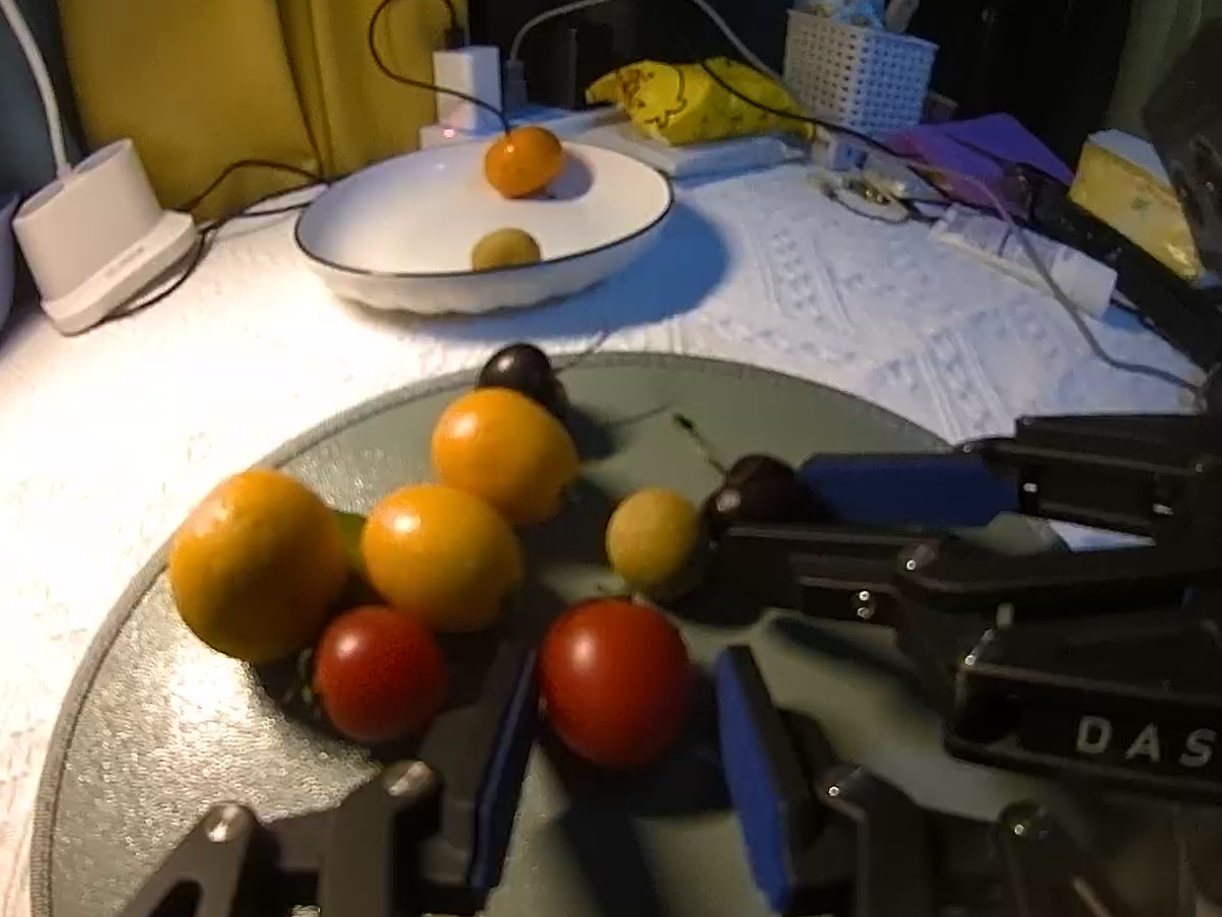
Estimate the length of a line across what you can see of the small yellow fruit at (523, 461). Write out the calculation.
True span: about 3.6 cm
Edges: (443, 414), (567, 488)
Span in pixels = sqrt((567 - 443)^2 + (488 - 414)^2) = 144 px
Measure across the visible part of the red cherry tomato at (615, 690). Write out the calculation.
True span: about 3.2 cm
Edges: (615, 599), (615, 768)
Span in pixels = 768 - 599 = 169 px
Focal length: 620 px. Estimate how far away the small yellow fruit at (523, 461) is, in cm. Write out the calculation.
Distance from the camera = focal length * true span / span in pixels = 620 * 3.6 / 144 = 15.5 cm
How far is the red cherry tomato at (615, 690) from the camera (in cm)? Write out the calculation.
Distance from the camera = focal length * true span / span in pixels = 620 * 3.2 / 169 = 11.7 cm
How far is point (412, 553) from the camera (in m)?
0.123
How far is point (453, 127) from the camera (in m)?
0.349
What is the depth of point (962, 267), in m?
0.301
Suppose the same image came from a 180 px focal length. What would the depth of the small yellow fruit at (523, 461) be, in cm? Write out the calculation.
Distance from the camera = focal length * true span / span in pixels = 180 * 3.6 / 144 = 4.5 cm
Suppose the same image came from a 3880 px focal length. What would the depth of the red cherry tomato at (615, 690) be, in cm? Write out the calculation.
Distance from the camera = focal length * true span / span in pixels = 3880 * 3.2 / 169 = 73.5 cm
